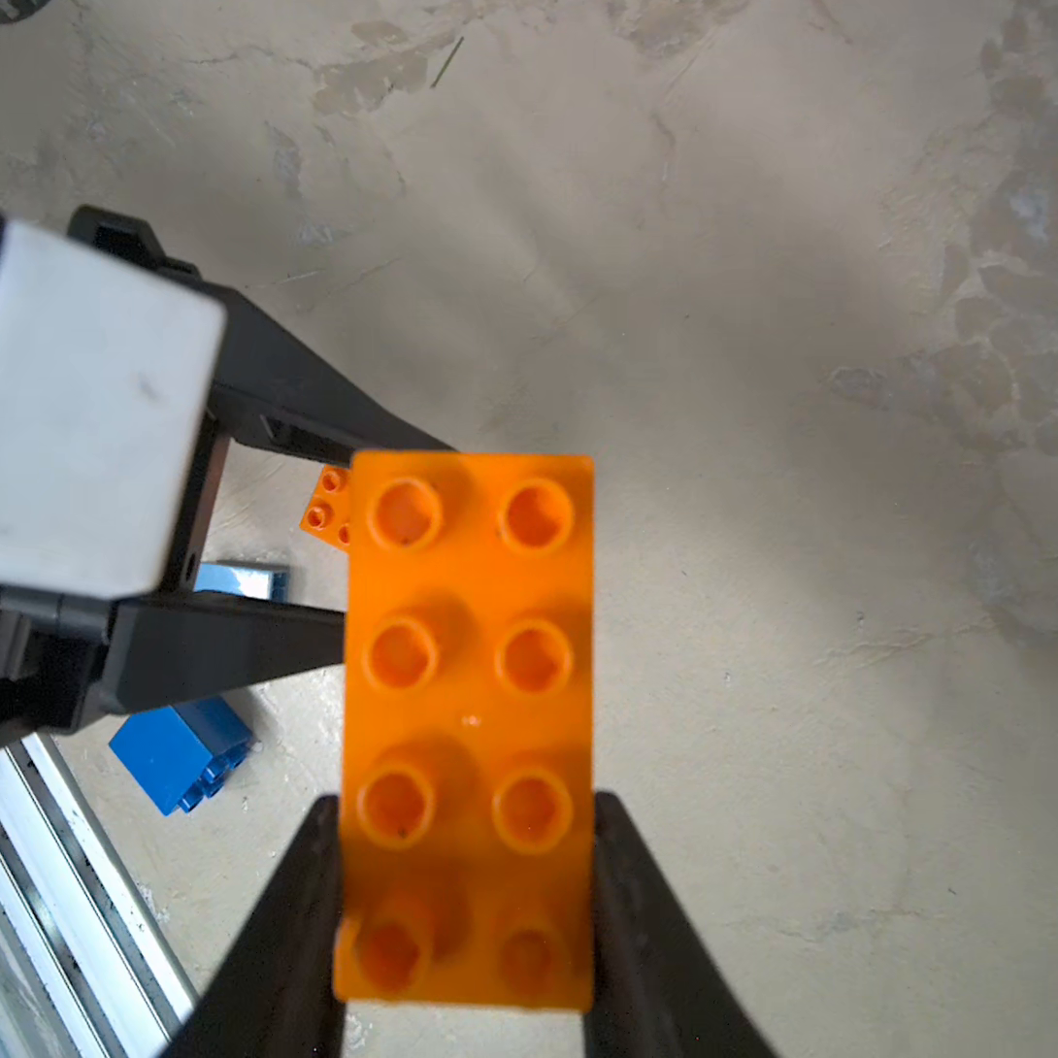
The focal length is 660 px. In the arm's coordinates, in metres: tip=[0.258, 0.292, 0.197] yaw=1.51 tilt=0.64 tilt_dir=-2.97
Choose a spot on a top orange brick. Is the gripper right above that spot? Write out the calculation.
Top orange brick: at (470, 661)
Where the gripper would land: (467, 844)
Gap right in the picture ~ 0.002 m
Gap up in the picture ~ 0.025 m
Picture right, in the arm's axes = (cos(yaw), sin(yaw)) = (cos(1.51), sin(1.51)) = (0.061, 0.998)
Picture up, in the arm's axes = (-sin(yaw), cos(yaw)) = (-0.998, 0.061)
Move = gap right * picture right + gap up * picture up = 0.002 * (0.061, 0.998) + 0.025 * (-0.998, 0.061) = (-0.025, 0.004) m
New position = tip + move = (0.258, 0.292) + (-0.025, 0.004) = (0.233, 0.296) m
Length of the move = sqrt((-0.025)**2 + 0.004**2) = 0.025 m
Lined up (within 0.02 m)? 0.025 >= 0.02, so no
